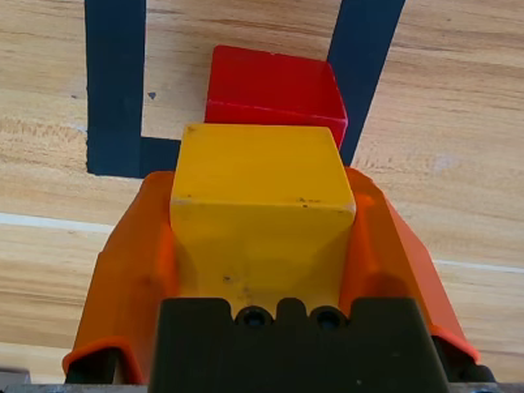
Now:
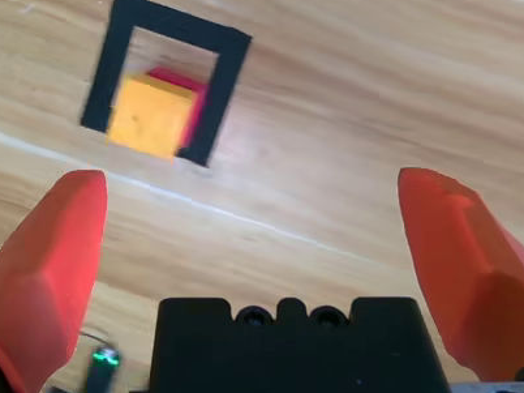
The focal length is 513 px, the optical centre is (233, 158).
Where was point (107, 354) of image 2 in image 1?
out of view
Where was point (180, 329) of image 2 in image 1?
on the gripper
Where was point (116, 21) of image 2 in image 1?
out of view
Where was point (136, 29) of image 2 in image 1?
out of view
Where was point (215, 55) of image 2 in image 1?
out of view
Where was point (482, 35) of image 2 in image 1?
out of view
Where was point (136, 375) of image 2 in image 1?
out of view
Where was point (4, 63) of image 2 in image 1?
out of view
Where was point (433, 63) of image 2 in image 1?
out of view
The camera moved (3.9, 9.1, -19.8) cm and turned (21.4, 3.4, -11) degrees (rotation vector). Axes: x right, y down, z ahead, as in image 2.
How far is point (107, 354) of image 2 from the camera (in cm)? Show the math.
In image 1: out of view, so can't triangulate
Depth by eye ≈ 41.9 cm
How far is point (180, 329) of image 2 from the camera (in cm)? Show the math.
In image 1: it moves with the camera, so can't triangulate
Depth by eye ≈ 7.6 cm
